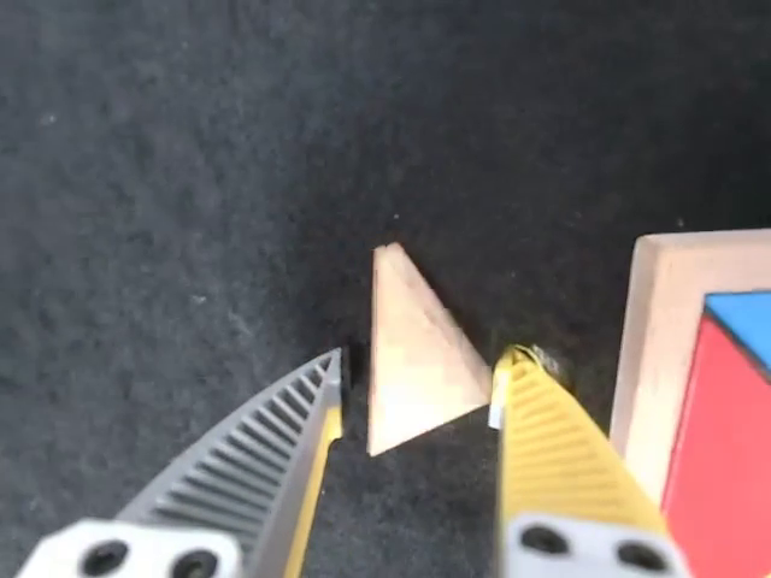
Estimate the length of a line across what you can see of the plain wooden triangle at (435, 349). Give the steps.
True span ≈ 2.2 cm
Endpoints: (371, 348), (477, 351)
Span in pixels = √((477 − 371)² + (351 − 348)²) = 106 px
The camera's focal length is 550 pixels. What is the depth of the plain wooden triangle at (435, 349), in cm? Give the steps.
Distance from the camera = focal length × true span ÷ span in pixels = 550 × 2.2 ÷ 106 = 11.4 cm
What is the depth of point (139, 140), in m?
0.10
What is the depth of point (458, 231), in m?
0.10
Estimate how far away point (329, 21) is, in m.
0.09
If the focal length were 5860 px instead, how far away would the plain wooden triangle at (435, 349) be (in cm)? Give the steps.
Distance from the camera = focal length × true span ÷ span in pixels = 5860 × 2.2 ÷ 106 = 121.6 cm
